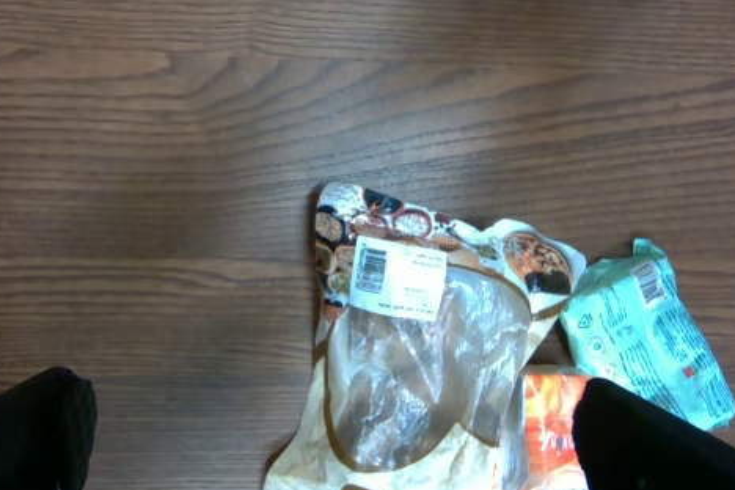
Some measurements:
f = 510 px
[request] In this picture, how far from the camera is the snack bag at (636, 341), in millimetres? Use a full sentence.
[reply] Seen from the camera, the snack bag at (636, 341) lies at a depth of 312 millimetres.
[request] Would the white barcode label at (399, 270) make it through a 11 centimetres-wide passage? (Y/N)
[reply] Y
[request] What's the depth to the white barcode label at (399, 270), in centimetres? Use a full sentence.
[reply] Relative to the camera, the white barcode label at (399, 270) sits at a depth of 27.0 centimetres.
